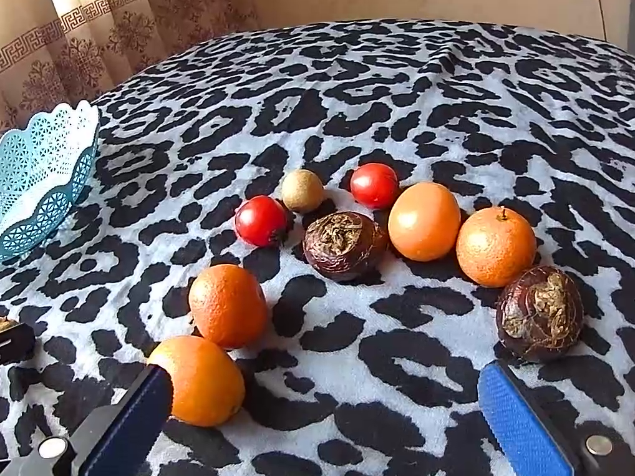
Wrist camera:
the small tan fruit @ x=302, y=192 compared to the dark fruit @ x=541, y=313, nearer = The dark fruit
